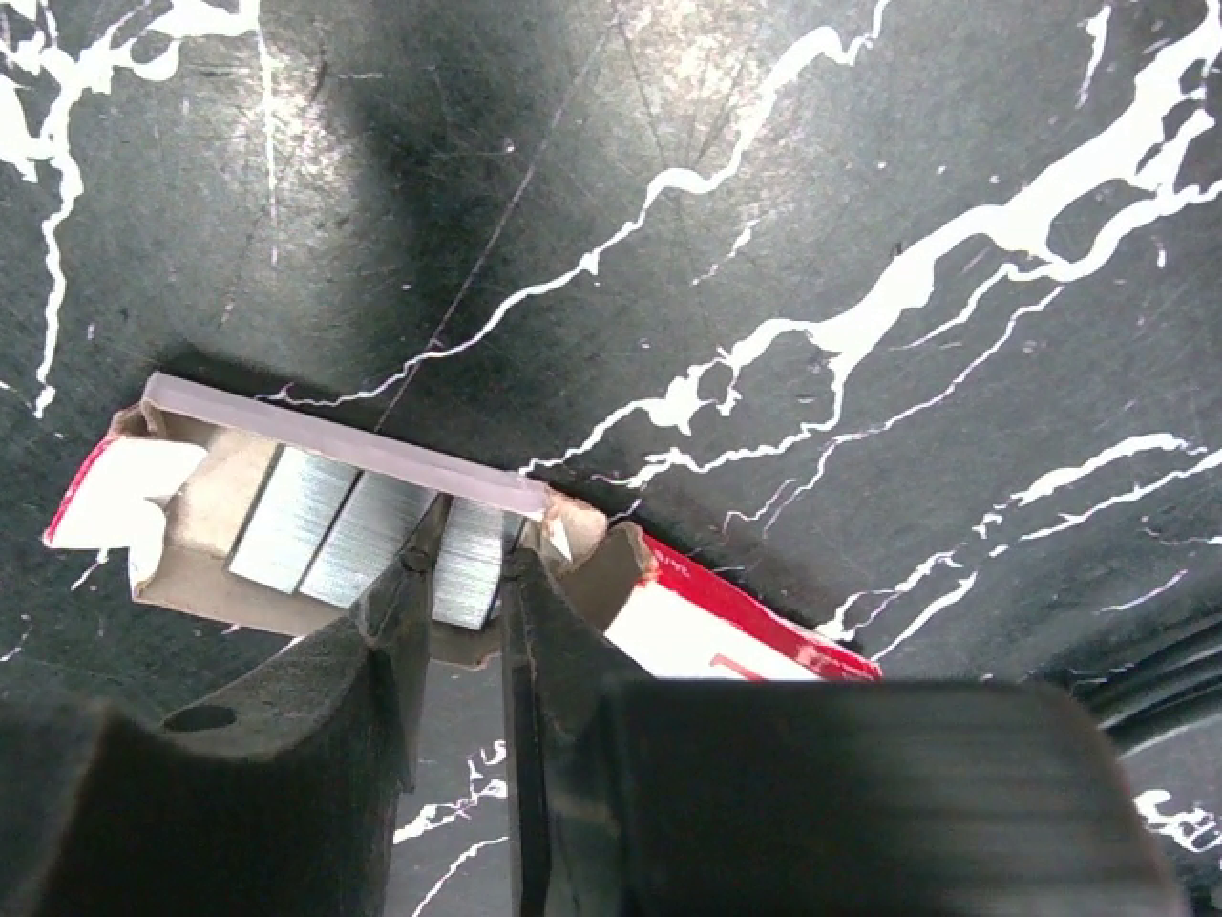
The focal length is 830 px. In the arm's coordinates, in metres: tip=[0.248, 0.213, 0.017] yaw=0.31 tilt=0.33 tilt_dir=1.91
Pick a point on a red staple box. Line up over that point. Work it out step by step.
Red staple box: at (707, 619)
Going straight down, the gripper lands at: (463, 544)
Gap right in the image ≈ 0.043 m
Gap up in the image ≈ -0.007 m
Image right, in the arm's axes = (cos(yaw), sin(yaw)) = (cos(0.31), sin(0.31)) = (0.952, 0.305)
Image up, in the arm's axes = (-sin(yaw), cos(yaw)) = (-0.305, 0.952)
Move = gap right × image right + gap up × image up = 0.043 × (0.952, 0.305) + (-0.007) × (-0.305, 0.952) = (0.043, 0.006) m
New position = tip + move = (0.248, 0.213) + (0.043, 0.006) = (0.291, 0.219) m
Length of the move = √(0.043² + 0.006²) = 0.043 m
Lined up before the move (within 0.02 m)? 0.043 ≥ 0.02, so no
